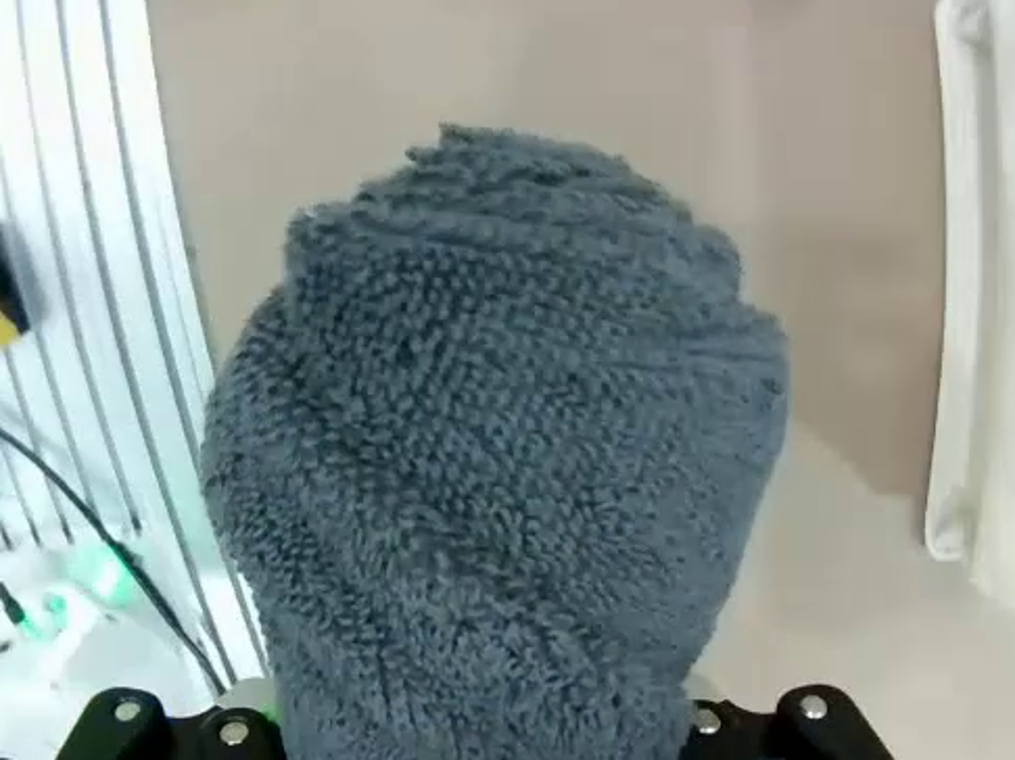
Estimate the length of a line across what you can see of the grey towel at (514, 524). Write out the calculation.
Physical span ≈ 7.0 cm
Edges: (205, 423), (727, 594)
Apparent span = √((727 - 205)² + (594 - 423)²) = 549 px
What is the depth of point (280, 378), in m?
0.085
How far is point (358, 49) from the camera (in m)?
0.248
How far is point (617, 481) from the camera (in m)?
0.084
